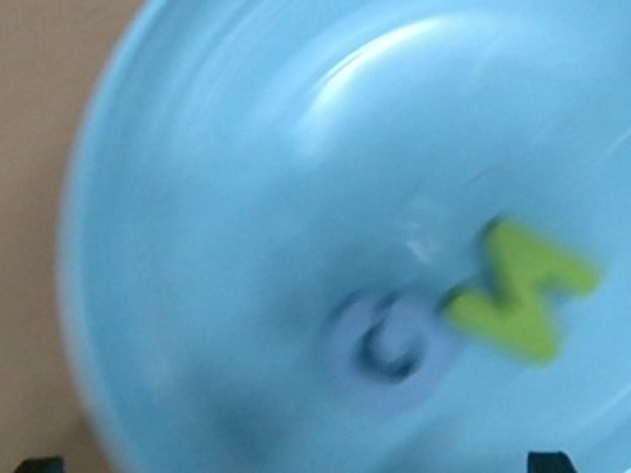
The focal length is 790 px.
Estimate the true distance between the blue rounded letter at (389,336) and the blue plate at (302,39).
7.7 centimetres
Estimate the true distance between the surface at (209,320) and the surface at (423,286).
5.4 centimetres
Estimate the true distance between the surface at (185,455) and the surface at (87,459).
3.2 centimetres
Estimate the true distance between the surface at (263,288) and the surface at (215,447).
4.1 centimetres
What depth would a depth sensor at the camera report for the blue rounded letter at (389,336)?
19.9 centimetres
